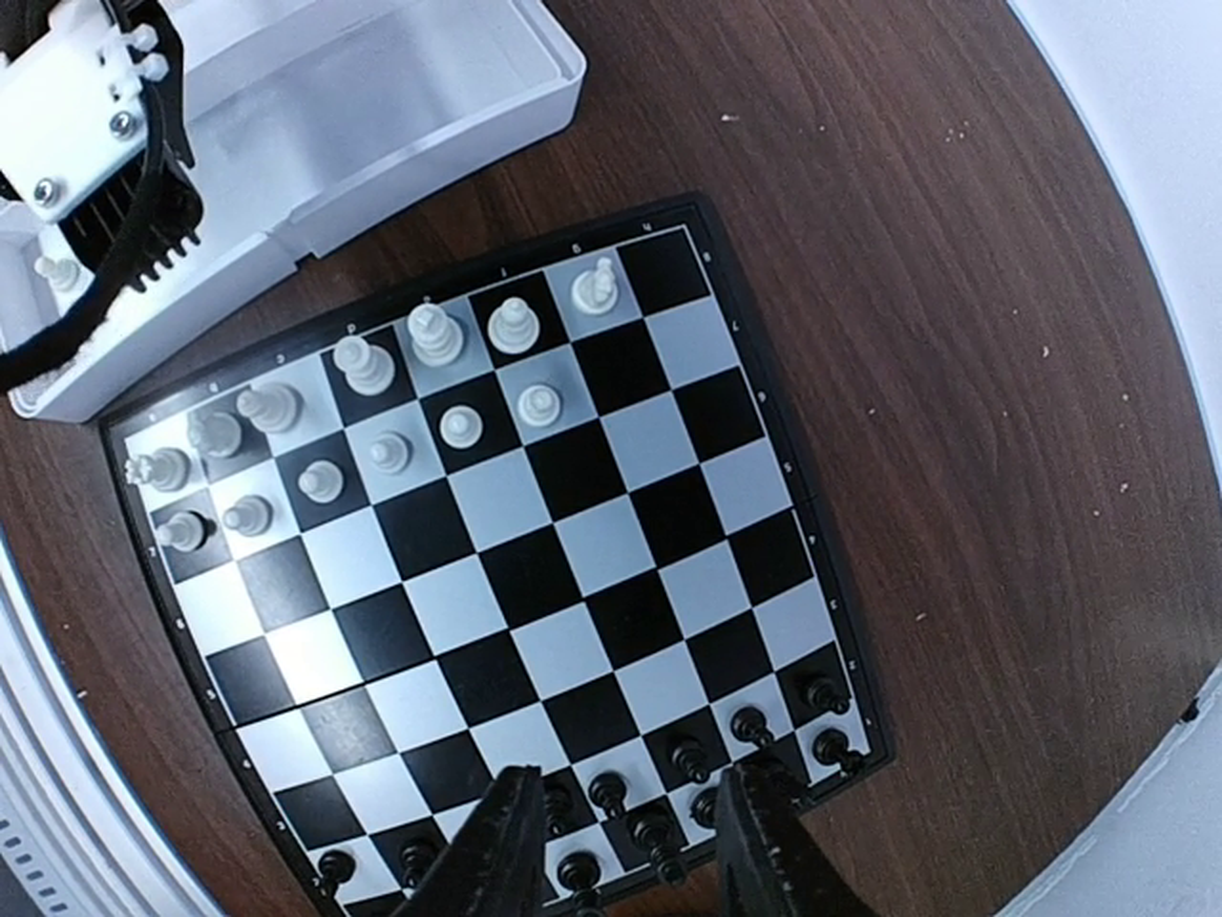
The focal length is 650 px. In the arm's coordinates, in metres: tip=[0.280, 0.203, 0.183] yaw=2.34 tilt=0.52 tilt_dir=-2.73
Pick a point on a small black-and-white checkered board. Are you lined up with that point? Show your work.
Small black-and-white checkered board: at (562, 597)
Spot straight below the gripper: (550, 624)
Error right in the picture ≈ 0.005 m
Error up in the picture ≈ 0.010 m
Picture right, in the arm's axes = (cos(yaw), sin(yaw)) = (cos(2.34), sin(2.34)) = (-0.696, 0.718)
Picture up, in the arm's axes = (-sin(yaw), cos(yaw)) = (-0.718, -0.696)
Move = error right * picture right + error up * picture up = 0.005 * (-0.696, 0.718) + 0.010 * (-0.718, -0.696) = (-0.011, -0.003) m
Goal = tip + move = (0.280, 0.203) + (-0.011, -0.003) = (0.269, 0.200) m
Distance to move = sqrt((-0.011)^2 + (-0.003)^2) = 0.011 m
Lined up (within 0.02 m)? 0.011 < 0.02, so yes
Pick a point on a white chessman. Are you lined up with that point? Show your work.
White chessman: at (363, 362)
Spot straight below the gripper: (550, 624)
Error right in the picture ≈ -0.069 m
Error up in the picture ≈ 0.099 m
Picture right, in the arm's axes = (cos(yaw), sin(yaw)) = (cos(2.34), sin(2.34)) = (-0.696, 0.718)
Picture up, in the arm's axes = (-sin(yaw), cos(yaw)) = (-0.718, -0.696)
Move = error right * picture right + error up * picture up = -0.069 * (-0.696, 0.718) + 0.099 * (-0.718, -0.696) = (-0.023, -0.118) m
Goal = tip + move = (0.280, 0.203) + (-0.023, -0.118) = (0.257, 0.085) m
Distance to move = sqrt((-0.023)^2 + (-0.118)^2) = 0.120 m
Lined up (within 0.02 m)? 0.120 >= 0.02, so no
